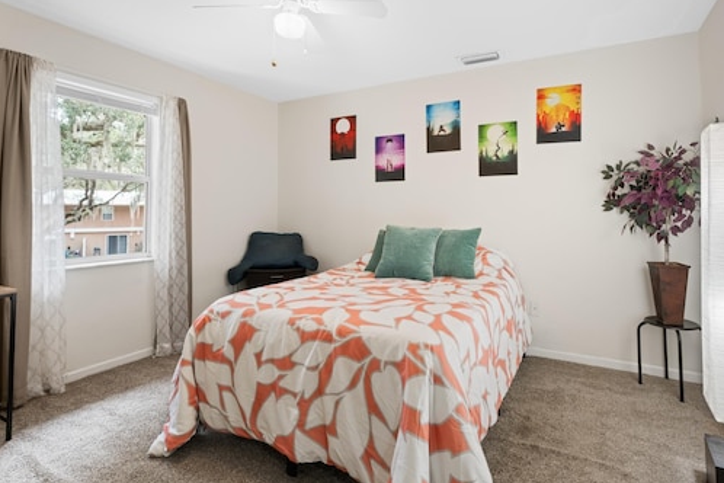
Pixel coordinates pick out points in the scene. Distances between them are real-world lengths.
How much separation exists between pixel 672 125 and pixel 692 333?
150 cm

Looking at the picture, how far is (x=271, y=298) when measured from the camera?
6.94 feet

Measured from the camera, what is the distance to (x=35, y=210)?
2631 mm

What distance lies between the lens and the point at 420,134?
3590mm

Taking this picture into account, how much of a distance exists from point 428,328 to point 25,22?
10.5ft

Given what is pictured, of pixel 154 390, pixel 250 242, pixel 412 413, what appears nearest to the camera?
pixel 412 413

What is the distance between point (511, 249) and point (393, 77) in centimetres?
195

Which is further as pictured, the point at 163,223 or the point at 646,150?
the point at 163,223

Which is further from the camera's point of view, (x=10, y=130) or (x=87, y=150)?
(x=87, y=150)

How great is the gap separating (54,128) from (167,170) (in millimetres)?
814

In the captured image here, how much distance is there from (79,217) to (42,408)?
134 centimetres

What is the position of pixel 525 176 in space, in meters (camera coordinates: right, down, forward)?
(1.40, -0.56, 3.14)

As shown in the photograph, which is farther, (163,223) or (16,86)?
(163,223)

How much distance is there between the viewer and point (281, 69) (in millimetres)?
3444

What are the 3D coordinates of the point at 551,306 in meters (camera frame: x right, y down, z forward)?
(1.58, 0.53, 3.11)

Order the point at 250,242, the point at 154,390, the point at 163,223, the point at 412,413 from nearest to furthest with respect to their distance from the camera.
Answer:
the point at 412,413
the point at 154,390
the point at 163,223
the point at 250,242

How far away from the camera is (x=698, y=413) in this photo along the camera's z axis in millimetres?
2213

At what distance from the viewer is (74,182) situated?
9.91ft

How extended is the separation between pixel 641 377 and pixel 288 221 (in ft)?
11.8

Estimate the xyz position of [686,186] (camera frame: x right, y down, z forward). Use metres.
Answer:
(2.09, -0.35, 2.31)

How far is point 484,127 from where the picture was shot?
328 centimetres

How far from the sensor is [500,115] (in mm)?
3216

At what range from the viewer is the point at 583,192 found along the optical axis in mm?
2931
